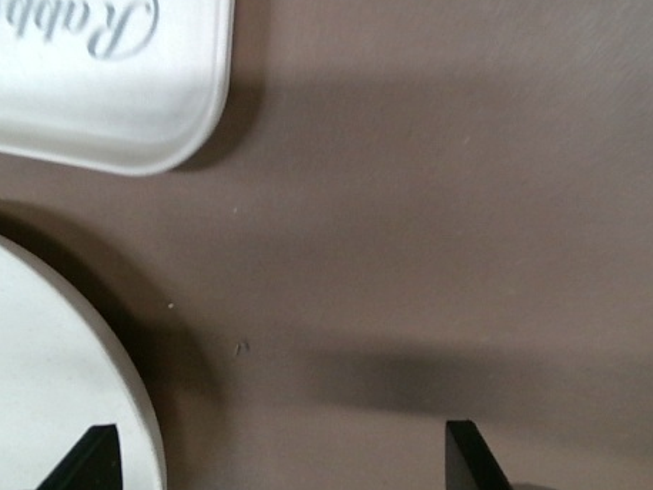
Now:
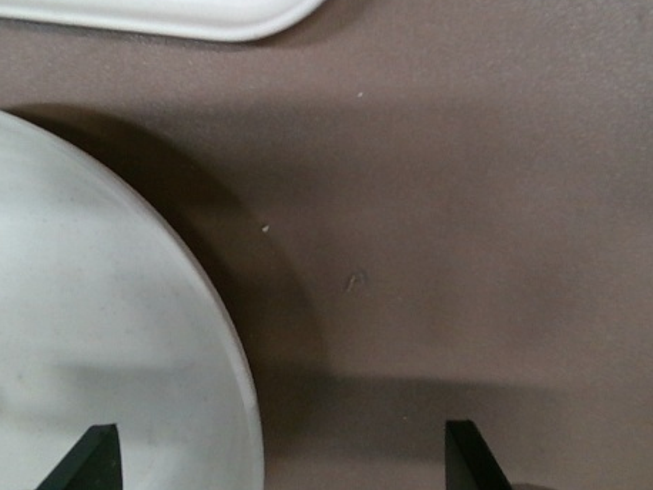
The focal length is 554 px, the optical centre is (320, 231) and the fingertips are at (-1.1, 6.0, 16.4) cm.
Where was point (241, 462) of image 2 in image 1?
[149, 487]
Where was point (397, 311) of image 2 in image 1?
[272, 371]
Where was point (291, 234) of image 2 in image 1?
[191, 310]
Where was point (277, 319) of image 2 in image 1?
[182, 374]
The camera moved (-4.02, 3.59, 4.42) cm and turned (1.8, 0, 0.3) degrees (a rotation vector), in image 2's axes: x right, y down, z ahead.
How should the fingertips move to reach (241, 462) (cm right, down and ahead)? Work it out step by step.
Match in image 1: (149, 487)
Lens distortion: small
With the camera's turn undone = (149, 487) rotated by (-1.8, 0, -0.3) degrees = (148, 509)
Shift in x = 148 - 241 = -93 px
Pixels from centre = 148 - 320 = -172 px
Depth = (focal length · move right - pixels from centre · move ahead) / shift = (554 · (-4.02) - (-172) · 4.42) / (-93) = (-2227.08 - (-760.24)) / (-93) = -1466.84 / (-93) = 15.8 cm
Right of the camera = (x - centre x) · depth / focal length = (241 - 320) · 15.8 / 554 = -2.3 cm
Down from the camera = (y - centre y) · depth / focal length = (462 - 231) · 15.8 / 554 = 6.6 cm
Offset = (right, down, depth) - fingertips = (-2.3, 6.6, 15.8) - (-1.1, 6.0, 16.4) = (-1.2, 0.6, -0.6) cm
Between the fingers? yes
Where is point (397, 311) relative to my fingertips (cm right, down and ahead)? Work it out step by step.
Match in image 1: (272, 371)
Lens distortion: small
With the camera's turn undone = (272, 371) rotated by (-1.8, 0, -0.3) degrees = (272, 390)
Shift in x = 272 - 397 = -125 px
Pixels from centre = 272 - 320 = -48 px
Depth = (focal length · move right - pixels from centre · move ahead) / shift = (554 · (-4.02) - (-48) · 4.42) / (-125) = (-2227.08 - (-212.16)) / (-125) = -2014.92 / (-125) = 16.1 cm
Right of the camera = (x - centre x) · depth / focal length = (397 - 320) · 16.1 / 554 = 2.2 cm
Down from the camera = (y - centre y) · depth / focal length = (311 - 231) · 16.1 / 554 = 2.3 cm
Offset = (right, down, depth) - fingertips = (2.2, 2.3, 16.1) - (-1.1, 6.0, 16.4) = (3.3, -3.7, -0.3) cm
Between the fingers? no
